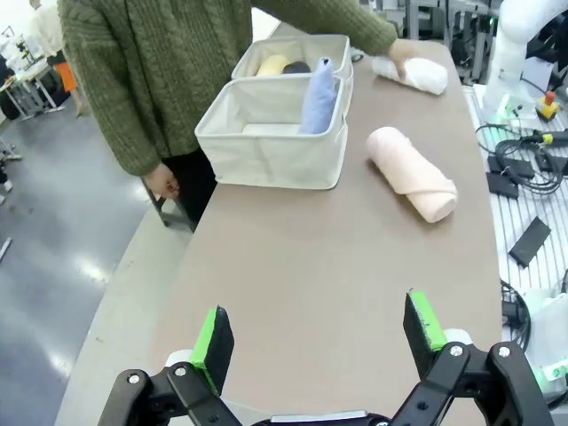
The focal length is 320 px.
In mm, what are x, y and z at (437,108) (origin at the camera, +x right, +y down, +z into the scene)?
(405, -283, 743)

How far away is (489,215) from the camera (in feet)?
1.779

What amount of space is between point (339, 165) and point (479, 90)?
773mm

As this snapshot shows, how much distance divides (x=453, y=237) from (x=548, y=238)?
377 mm

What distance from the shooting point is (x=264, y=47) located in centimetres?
85.6

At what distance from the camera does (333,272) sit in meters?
0.544

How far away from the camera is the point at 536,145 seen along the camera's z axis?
0.766 metres

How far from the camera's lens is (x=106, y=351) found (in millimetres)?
1413

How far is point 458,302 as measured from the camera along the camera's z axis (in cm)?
46.6

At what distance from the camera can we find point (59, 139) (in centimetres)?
295.2

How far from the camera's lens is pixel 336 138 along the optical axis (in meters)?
0.605

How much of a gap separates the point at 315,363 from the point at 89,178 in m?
2.581

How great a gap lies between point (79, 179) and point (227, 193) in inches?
92.45

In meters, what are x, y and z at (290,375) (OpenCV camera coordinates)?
(0.012, 0.244, 0.455)

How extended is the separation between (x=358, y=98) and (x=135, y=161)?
0.594m

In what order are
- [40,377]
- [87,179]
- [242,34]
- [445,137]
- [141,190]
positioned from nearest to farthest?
[445,137] → [242,34] → [40,377] → [141,190] → [87,179]

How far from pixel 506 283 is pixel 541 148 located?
0.510m

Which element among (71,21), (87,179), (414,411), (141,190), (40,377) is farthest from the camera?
(87,179)

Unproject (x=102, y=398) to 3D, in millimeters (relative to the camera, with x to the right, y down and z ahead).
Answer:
(-906, 909, 1259)

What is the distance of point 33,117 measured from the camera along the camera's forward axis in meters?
3.711

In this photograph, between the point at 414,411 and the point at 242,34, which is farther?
the point at 242,34

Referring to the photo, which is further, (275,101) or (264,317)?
(275,101)

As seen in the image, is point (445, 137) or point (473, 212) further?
point (445, 137)
